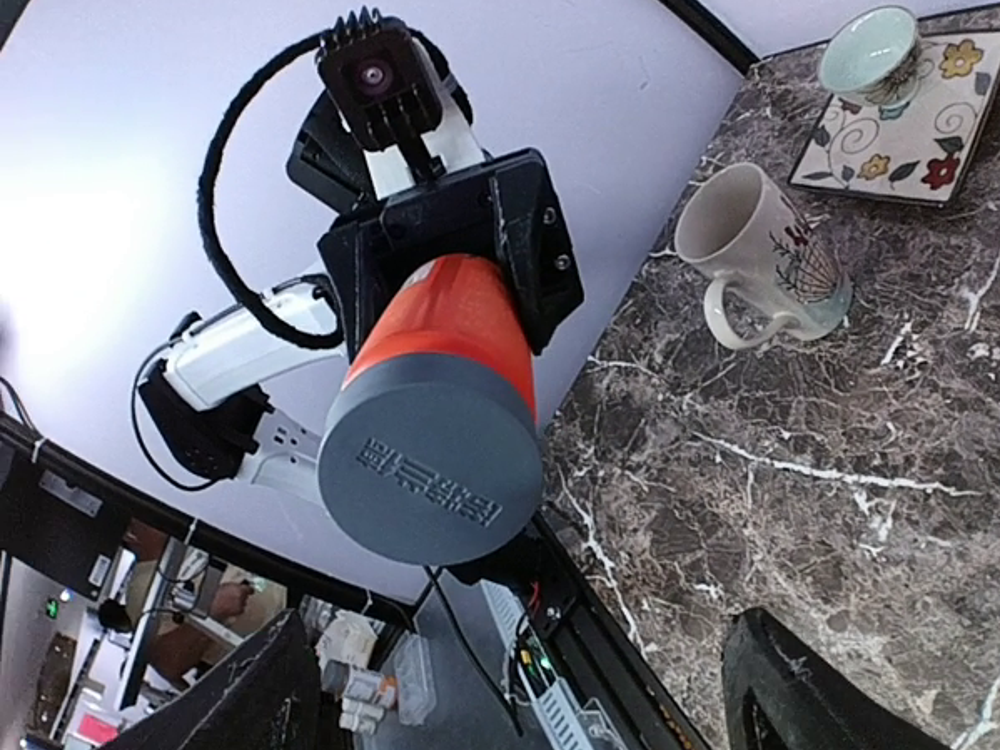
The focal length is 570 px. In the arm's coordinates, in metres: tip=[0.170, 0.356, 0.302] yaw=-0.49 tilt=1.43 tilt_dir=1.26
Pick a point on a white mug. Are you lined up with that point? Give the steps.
White mug: pixel (743, 236)
Going straight down, the gripper lands at: (950, 710)
Offset right in the image: about 0.042 m (measured parallel to the ground, though from here the point appears left of the landing spot)
Offset up in the image: about 0.292 m
Image right, in the arm's axes = (cos(yaw), sin(yaw)) = (cos(-0.49), sin(-0.49)) = (0.882, -0.471)
Image up, in the arm's axes = (-sin(yaw), cos(yaw)) = (0.471, 0.882)
Move = offset right * image right + offset up * image up = 0.042 * (0.882, -0.471) + 0.292 * (0.471, 0.882) = (0.175, 0.238) m
Target = tip + move = (0.170, 0.356) + (0.175, 0.238) = (0.345, 0.594) m
Length of the move = sqrt(0.175^2 + 0.238^2) = 0.295 m
Lined up (within 0.02 m)? 0.295 >= 0.02, so no
